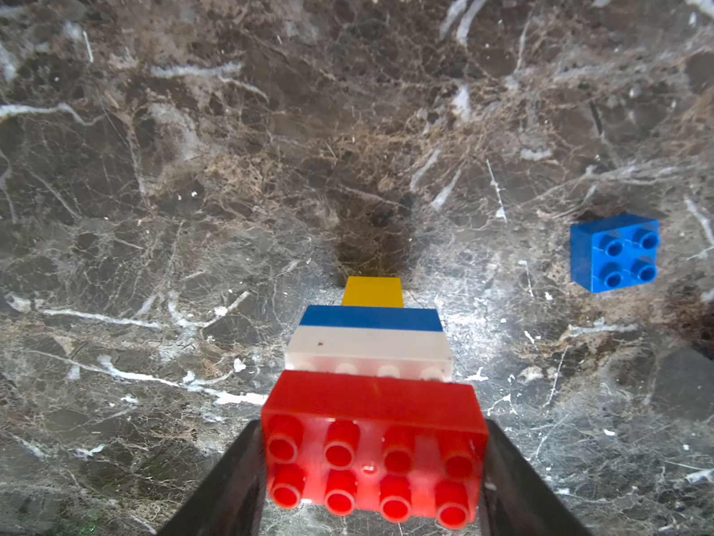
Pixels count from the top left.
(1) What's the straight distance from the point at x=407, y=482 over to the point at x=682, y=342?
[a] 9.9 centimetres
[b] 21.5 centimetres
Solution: [b]
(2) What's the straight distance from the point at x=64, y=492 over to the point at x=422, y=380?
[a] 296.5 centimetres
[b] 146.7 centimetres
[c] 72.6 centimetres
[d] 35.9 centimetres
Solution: [d]
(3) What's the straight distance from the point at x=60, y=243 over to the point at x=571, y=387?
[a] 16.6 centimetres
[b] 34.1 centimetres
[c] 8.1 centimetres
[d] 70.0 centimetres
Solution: [b]
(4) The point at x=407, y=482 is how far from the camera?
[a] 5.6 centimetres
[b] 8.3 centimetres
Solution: [b]
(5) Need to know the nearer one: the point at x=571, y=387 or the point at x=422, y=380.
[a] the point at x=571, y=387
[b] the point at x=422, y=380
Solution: [b]
